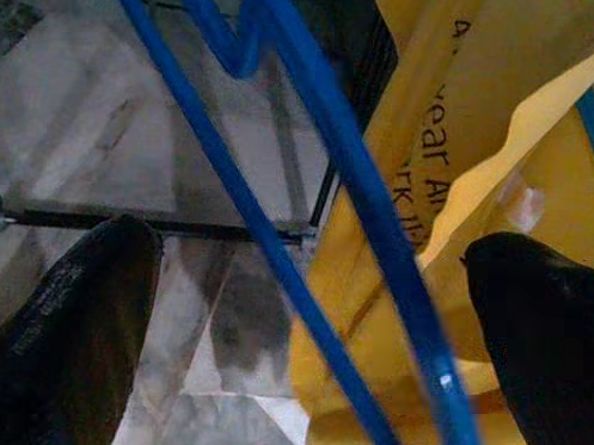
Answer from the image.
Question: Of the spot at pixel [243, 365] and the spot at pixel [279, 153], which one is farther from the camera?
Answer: The spot at pixel [279, 153].

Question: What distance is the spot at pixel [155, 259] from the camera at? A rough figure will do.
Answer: 4 inches.

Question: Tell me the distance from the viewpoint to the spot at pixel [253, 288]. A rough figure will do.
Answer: 33 inches.

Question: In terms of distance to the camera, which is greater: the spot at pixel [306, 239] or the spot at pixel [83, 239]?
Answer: The spot at pixel [306, 239].

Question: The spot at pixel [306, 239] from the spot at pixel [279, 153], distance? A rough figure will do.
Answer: 8 inches.

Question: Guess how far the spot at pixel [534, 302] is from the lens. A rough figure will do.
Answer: 3 inches.

